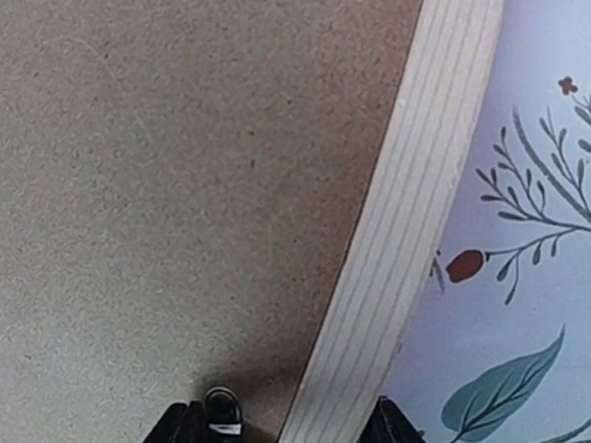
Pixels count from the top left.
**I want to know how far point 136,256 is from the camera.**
I'd say 10.5 centimetres.

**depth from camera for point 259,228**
It's 10.0 centimetres away.

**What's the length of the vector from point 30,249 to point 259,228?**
approx 6.2 centimetres

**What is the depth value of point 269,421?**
It's roughly 10.1 centimetres from the lens.

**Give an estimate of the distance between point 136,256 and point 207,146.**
About 3.0 centimetres apart.

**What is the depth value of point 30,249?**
Roughly 11.1 centimetres from the viewpoint.

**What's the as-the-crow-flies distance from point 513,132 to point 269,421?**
Around 8.1 centimetres.

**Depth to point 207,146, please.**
10.2 centimetres or so.

